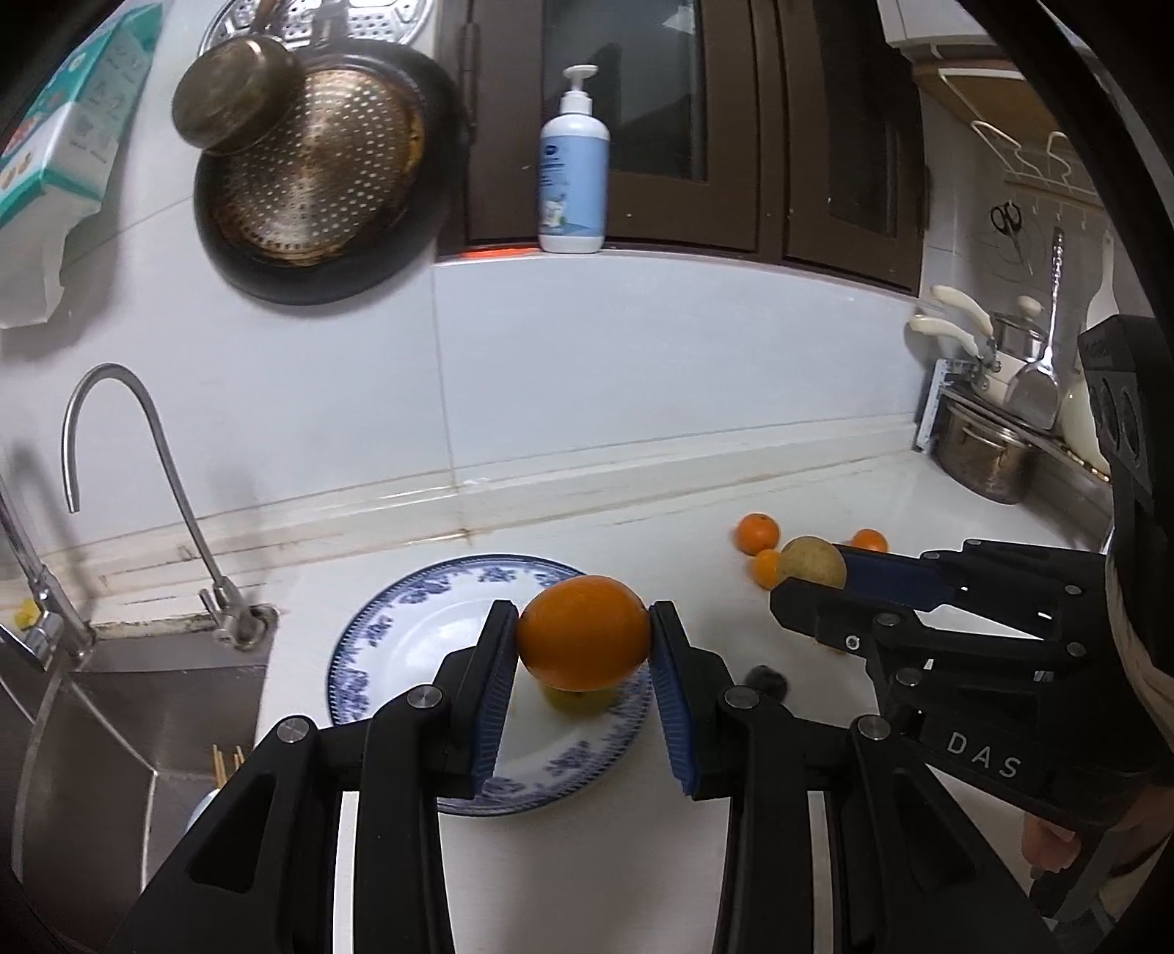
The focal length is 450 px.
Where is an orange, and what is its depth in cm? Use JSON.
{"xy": [584, 635], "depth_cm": 10.3}
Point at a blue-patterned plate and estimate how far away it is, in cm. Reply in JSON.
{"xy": [382, 646], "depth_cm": 28.9}
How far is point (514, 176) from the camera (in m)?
0.34
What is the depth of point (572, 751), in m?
0.23
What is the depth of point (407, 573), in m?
0.37
